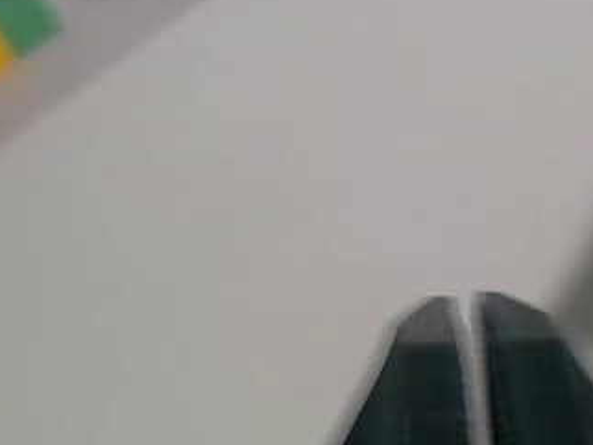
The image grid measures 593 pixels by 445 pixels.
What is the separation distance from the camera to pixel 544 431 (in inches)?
2.54

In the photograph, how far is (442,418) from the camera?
68mm

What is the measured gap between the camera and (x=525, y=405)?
0.221 ft

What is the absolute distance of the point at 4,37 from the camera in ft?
1.576

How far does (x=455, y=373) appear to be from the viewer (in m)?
0.074

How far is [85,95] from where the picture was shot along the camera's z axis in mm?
410

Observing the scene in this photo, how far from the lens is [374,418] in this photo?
0.069 meters

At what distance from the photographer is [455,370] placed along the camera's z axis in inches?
2.92
